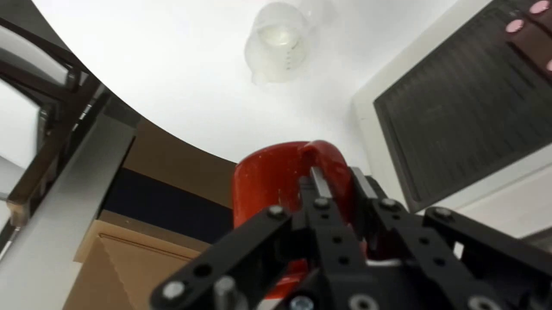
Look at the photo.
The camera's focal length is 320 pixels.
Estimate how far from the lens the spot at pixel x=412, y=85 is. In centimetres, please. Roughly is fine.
44cm

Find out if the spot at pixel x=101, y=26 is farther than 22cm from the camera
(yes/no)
Yes

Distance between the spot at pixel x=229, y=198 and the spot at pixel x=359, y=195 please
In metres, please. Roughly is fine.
1.04m

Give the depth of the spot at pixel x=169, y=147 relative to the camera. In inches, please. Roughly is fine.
43in

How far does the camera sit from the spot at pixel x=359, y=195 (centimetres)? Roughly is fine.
14cm

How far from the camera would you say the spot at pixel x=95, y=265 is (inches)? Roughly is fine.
33in

